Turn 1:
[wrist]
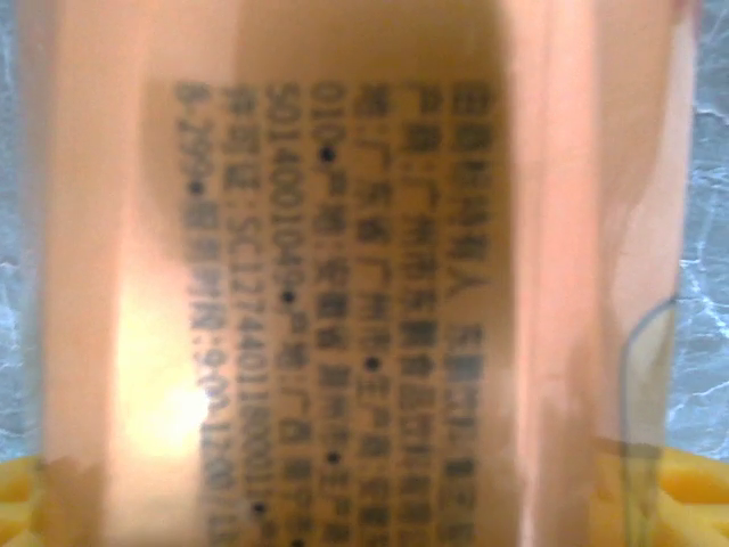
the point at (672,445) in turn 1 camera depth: 0.101m
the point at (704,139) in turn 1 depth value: 0.088m
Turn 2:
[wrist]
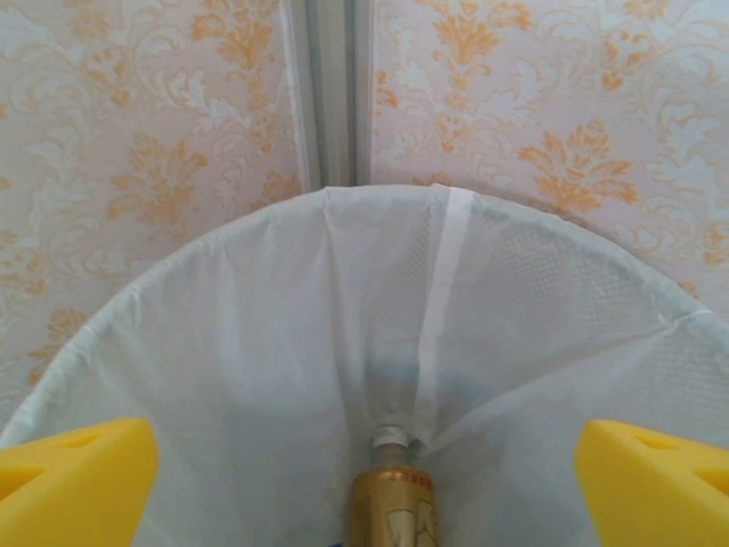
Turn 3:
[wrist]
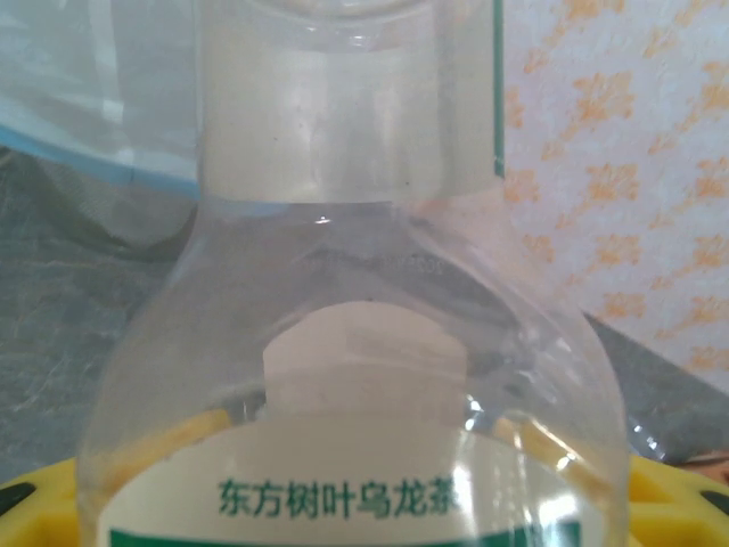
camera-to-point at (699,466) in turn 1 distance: 0.069m
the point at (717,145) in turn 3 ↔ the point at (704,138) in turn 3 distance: 0.013m
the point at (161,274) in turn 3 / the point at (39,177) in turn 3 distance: 0.142m
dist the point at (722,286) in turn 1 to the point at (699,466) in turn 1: 0.045m
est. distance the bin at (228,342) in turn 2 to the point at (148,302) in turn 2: 0.053m
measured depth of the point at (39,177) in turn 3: 0.401m
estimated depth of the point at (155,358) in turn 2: 0.187m
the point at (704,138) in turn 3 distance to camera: 0.402m
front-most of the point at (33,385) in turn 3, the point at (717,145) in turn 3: The point at (33,385) in turn 3
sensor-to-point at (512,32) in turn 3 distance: 0.394m
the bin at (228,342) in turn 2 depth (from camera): 0.223m
